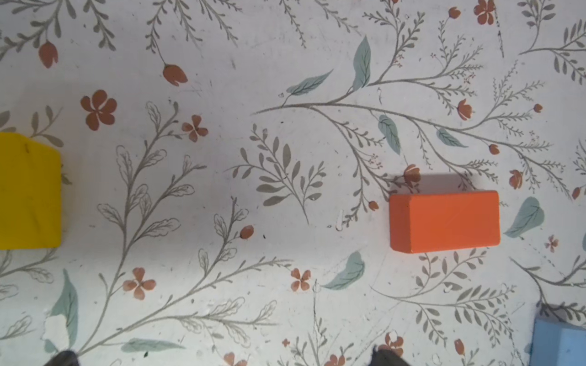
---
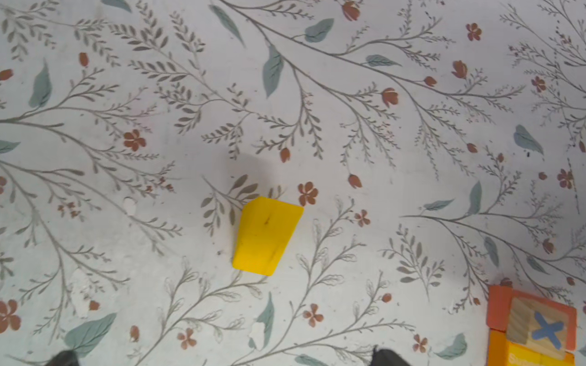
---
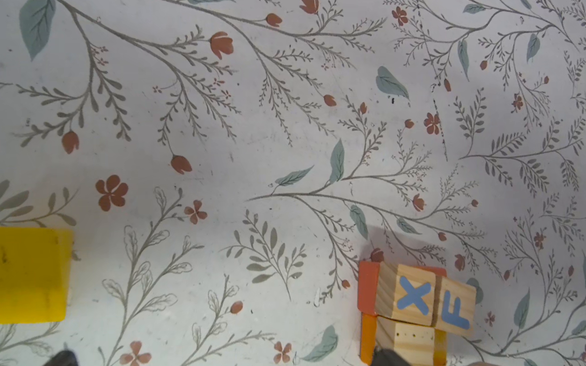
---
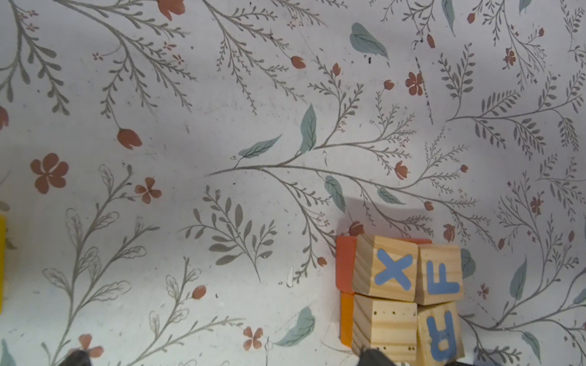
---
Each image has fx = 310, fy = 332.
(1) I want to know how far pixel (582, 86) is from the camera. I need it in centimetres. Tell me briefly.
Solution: Somewhere near 33.9 centimetres.
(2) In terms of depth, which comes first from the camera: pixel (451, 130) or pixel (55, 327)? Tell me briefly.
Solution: That would be pixel (55, 327).
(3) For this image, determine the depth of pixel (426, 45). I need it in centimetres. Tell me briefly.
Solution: Pixel (426, 45) sits about 25.2 centimetres away.
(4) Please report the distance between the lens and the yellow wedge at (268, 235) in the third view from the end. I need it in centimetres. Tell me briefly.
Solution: I'd estimate 19.2 centimetres.
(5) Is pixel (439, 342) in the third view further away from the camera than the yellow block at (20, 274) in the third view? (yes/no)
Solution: Yes.
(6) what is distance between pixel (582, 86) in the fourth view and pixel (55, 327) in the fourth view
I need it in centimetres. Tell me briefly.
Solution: roughly 44.4 centimetres
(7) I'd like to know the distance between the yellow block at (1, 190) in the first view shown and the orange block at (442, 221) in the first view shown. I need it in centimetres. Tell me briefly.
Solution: roughly 20.7 centimetres
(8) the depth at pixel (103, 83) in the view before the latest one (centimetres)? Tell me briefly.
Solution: 14.9 centimetres or so.
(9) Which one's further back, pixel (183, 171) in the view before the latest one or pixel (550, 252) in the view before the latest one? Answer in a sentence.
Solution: My answer is pixel (550, 252) in the view before the latest one.
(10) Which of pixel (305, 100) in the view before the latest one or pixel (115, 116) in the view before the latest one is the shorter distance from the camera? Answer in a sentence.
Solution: Pixel (115, 116) in the view before the latest one is in front.
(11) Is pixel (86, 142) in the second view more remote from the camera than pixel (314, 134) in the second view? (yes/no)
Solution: No.
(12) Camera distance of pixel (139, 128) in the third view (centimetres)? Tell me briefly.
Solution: It's about 15.6 centimetres away.
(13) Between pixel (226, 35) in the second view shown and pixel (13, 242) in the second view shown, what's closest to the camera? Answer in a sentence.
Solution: The closer one is pixel (13, 242) in the second view shown.
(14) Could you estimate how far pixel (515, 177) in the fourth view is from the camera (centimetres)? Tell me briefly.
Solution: Estimated at 28.3 centimetres.
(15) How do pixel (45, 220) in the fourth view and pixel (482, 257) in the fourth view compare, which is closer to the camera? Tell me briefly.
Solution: Pretty sure it's pixel (45, 220) in the fourth view.
